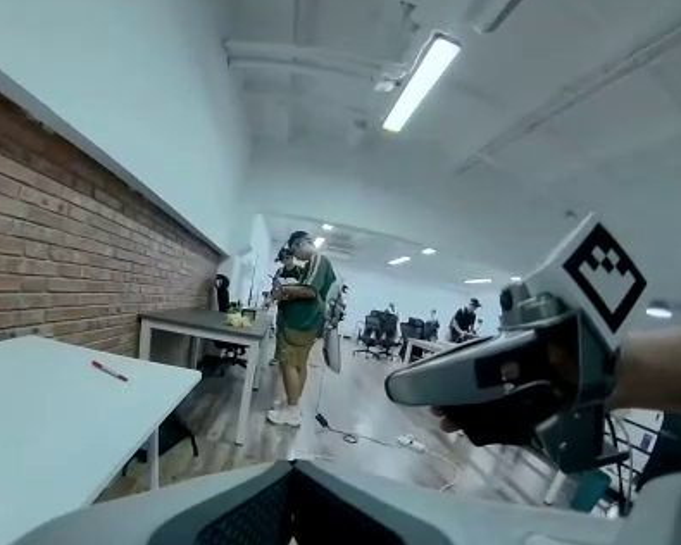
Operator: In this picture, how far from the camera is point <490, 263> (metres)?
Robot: Approximately 4.02 metres.
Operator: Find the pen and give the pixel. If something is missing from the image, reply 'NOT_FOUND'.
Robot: <109, 371>
